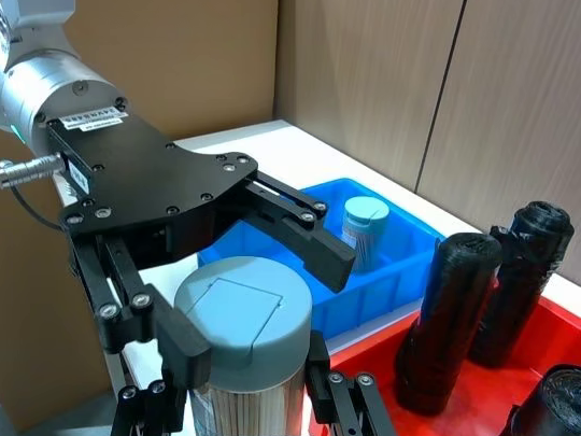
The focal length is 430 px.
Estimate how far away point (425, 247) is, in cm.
46.8
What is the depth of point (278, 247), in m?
0.546
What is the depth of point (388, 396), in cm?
36.7
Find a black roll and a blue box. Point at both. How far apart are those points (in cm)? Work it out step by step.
Black roll: at (434, 349), depth ≈ 31.8 cm
Blue box: at (395, 284), depth ≈ 43.0 cm
Offset in the image plane ≈ 3.4 cm
Depth offset = 43.0 − 31.8 = 11.2 cm
Distance = √(offset in the image plane² + depth offset²) = √(3.4² + 11.2²) = 11.7 cm
